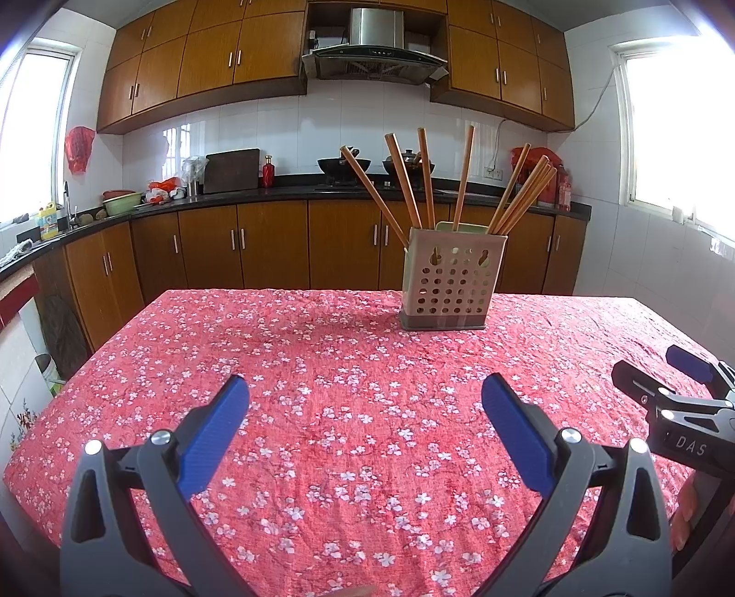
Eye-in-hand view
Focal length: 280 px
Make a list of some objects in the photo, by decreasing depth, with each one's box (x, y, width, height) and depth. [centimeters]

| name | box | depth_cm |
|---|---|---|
| red bottle | [262, 155, 13, 33] | 167.8 |
| dark cutting board | [204, 148, 56, 46] | 165.6 |
| red plastic bag | [511, 147, 52, 57] | 164.7 |
| black wok | [383, 149, 52, 40] | 150.5 |
| black wok | [318, 148, 53, 34] | 146.9 |
| beige plastic utensil holder | [399, 222, 108, 109] | 36.1 |
| brown wooden chopstick | [500, 164, 57, 71] | 27.5 |
| brown wooden chopstick | [385, 133, 37, 96] | 27.5 |
| red floral tablecloth | [5, 290, 706, 307] | 20.8 |

